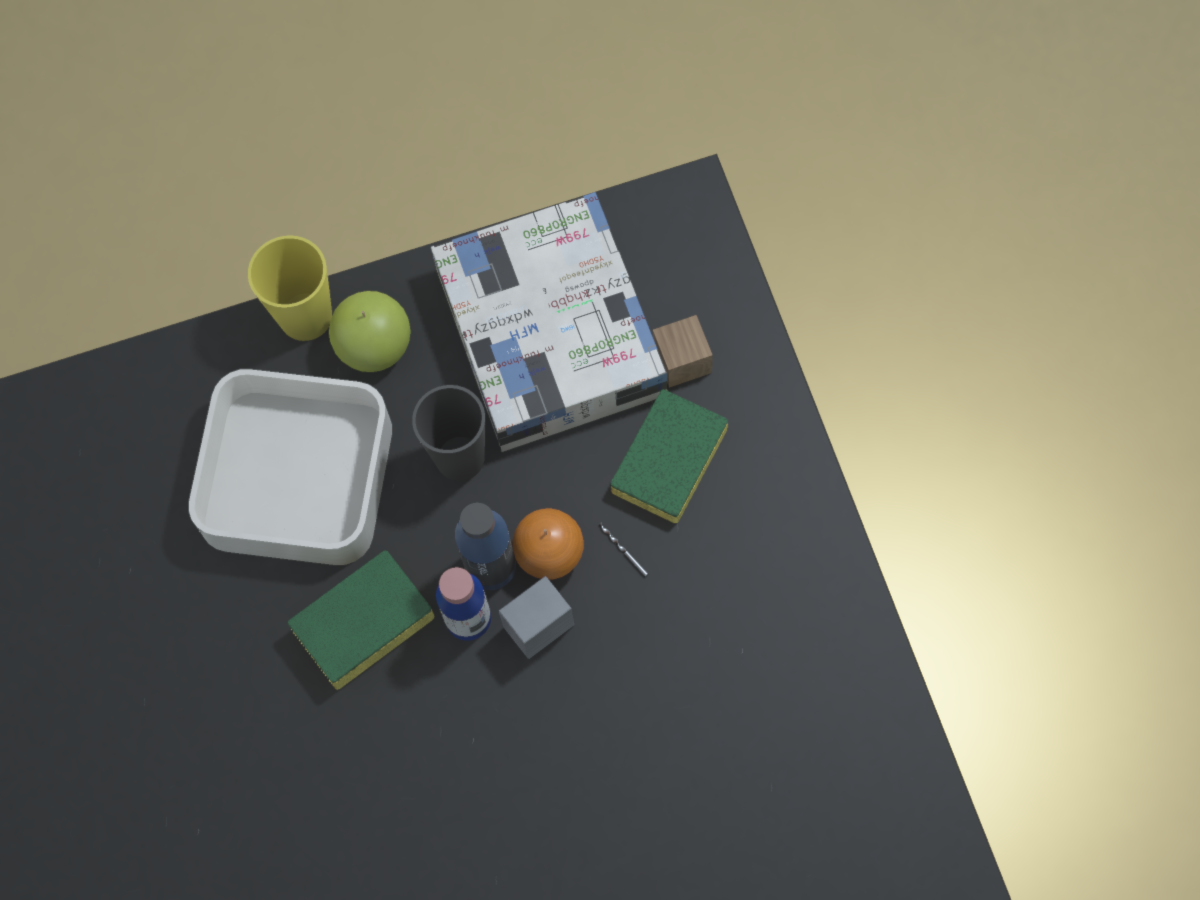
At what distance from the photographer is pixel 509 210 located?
9.551ft

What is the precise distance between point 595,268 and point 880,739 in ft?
1.721

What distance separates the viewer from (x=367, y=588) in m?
2.005

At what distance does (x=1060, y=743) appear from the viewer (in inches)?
103.43

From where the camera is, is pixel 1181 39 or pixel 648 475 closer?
pixel 648 475

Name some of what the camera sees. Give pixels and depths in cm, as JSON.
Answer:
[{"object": "cube", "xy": [683, 350], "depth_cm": 206.2}, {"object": "sponge", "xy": [361, 619], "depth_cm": 199.5}]

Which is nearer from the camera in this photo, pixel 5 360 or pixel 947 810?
pixel 947 810

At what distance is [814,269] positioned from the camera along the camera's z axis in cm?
286.2

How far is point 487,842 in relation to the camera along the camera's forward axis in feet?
6.396

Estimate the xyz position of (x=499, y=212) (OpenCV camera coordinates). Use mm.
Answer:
(-136, -322, 2911)

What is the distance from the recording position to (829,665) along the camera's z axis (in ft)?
6.541

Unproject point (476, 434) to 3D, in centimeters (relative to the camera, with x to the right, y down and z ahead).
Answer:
(-11.8, -1.5, 206.0)

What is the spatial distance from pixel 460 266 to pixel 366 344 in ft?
0.398

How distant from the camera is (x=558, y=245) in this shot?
209.1 centimetres

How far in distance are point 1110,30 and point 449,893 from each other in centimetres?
165.4

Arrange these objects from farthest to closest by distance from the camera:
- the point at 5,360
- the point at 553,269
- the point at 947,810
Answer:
1. the point at 5,360
2. the point at 553,269
3. the point at 947,810

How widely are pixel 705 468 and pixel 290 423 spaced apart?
0.407 meters

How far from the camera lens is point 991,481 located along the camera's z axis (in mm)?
2748
